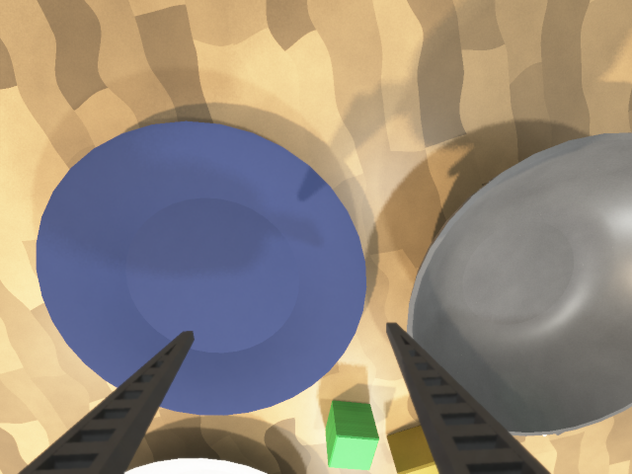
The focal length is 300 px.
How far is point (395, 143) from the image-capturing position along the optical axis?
17.9 centimetres

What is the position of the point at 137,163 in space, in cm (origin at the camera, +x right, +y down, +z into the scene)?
(-9.6, -4.0, 16.2)

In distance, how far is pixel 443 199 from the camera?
0.626 ft

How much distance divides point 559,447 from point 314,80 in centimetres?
36.0

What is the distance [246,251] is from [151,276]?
0.063 meters

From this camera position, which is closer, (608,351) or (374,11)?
(374,11)

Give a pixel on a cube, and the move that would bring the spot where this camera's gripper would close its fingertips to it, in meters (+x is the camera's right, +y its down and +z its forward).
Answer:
(351, 435), offset (0.034, 0.101, 0.091)

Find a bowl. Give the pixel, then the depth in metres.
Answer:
(537, 289), 0.210 metres

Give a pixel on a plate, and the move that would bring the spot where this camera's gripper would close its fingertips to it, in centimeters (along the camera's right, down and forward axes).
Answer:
[202, 265], offset (-6.2, -1.9, 7.5)

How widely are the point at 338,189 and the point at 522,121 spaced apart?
0.116 m

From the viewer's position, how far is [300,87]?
167 mm

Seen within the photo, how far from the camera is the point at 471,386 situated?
0.202 meters

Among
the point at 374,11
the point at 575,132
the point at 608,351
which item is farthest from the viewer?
the point at 608,351

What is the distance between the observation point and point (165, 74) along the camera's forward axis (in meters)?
0.162

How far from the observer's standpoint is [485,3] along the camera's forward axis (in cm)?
15.9

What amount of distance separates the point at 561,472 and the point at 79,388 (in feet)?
1.359

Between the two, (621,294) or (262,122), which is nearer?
(262,122)

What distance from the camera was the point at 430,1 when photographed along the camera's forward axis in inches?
6.21

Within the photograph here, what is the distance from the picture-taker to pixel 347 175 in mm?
183

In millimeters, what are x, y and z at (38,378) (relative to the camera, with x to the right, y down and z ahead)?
(-200, 102, 216)

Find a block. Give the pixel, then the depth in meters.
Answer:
(411, 452), 0.230 meters
